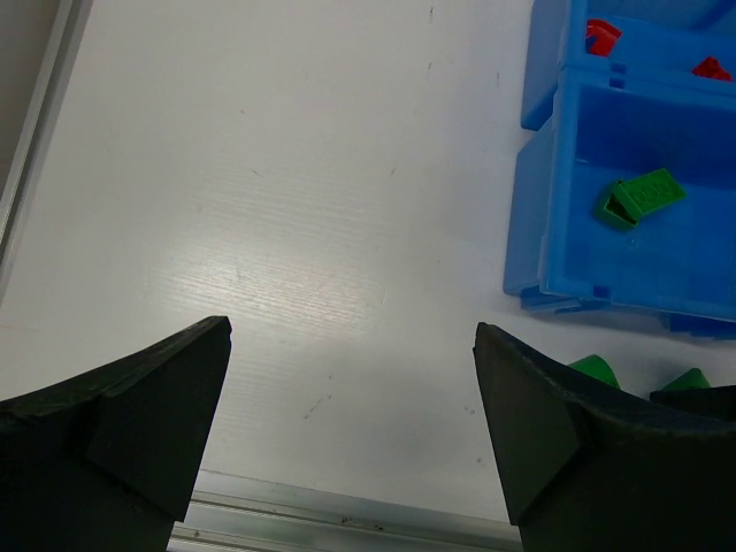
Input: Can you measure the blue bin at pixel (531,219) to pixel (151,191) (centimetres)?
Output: It's about 30.7 cm.
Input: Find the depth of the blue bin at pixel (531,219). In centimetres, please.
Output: 33.6 cm from the camera.
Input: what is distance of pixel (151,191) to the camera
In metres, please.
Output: It's 0.375 m away.
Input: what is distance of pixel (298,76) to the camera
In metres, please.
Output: Around 0.396 m.
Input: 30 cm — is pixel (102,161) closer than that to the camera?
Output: no
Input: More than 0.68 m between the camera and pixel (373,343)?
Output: no
